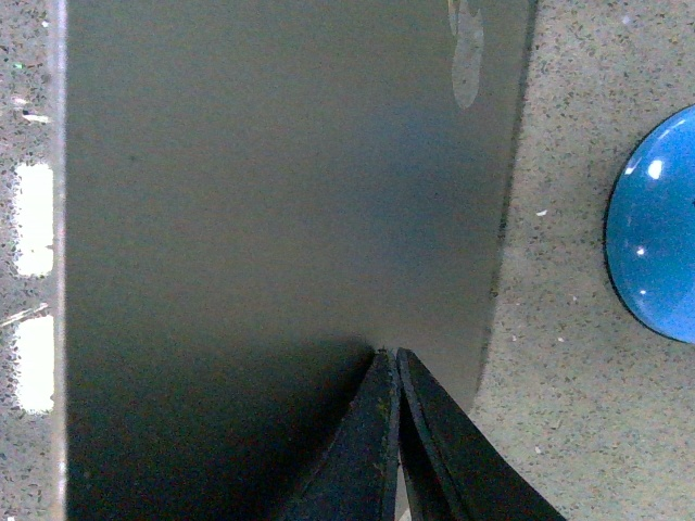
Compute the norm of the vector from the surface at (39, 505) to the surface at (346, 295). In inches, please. They're about 9.8 inches apart.
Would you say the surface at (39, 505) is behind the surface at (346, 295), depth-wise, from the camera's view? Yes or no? Yes.
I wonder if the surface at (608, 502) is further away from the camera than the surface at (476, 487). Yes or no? Yes.
